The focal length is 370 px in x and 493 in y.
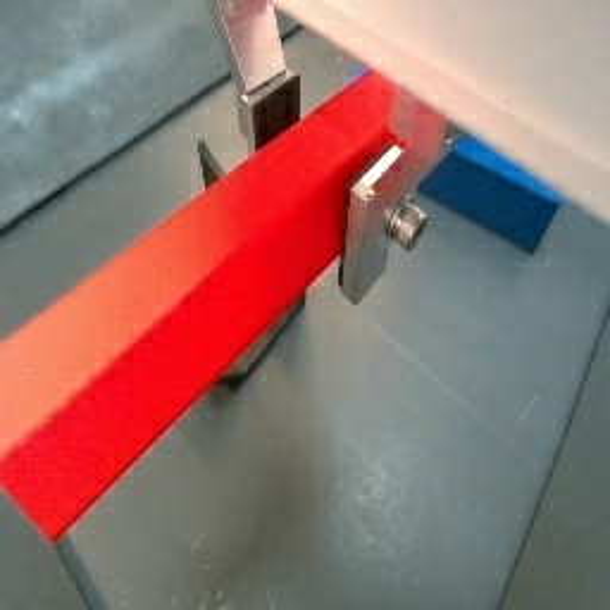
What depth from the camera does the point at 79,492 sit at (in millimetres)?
92

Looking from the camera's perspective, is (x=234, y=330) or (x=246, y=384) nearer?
(x=234, y=330)

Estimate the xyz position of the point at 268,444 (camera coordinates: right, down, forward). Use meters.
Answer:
(-0.022, 0.078, 0.276)

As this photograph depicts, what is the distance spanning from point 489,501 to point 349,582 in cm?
10.7

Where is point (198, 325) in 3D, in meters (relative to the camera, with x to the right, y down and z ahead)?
(-0.027, 0.004, 0.101)

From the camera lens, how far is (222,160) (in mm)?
426

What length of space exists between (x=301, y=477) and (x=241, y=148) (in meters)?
0.295

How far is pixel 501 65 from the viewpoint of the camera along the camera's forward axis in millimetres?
61

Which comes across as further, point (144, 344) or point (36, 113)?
point (36, 113)

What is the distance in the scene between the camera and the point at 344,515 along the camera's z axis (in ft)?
0.832

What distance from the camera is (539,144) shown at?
62 mm

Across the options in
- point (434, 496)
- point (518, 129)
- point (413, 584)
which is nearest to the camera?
point (518, 129)

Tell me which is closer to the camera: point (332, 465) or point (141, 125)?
point (332, 465)

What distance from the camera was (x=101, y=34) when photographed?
42.2cm

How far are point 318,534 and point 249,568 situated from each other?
0.048 m

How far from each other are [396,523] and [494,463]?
0.082m

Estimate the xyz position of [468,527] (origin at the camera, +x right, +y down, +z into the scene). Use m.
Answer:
(0.115, 0.113, 0.249)

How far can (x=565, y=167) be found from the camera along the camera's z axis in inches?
2.37

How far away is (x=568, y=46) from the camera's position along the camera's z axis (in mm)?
54

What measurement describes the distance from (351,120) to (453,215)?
29.3 cm

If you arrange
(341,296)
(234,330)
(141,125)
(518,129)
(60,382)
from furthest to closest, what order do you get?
(141,125), (341,296), (234,330), (60,382), (518,129)

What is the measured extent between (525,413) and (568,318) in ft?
0.303

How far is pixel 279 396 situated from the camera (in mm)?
294
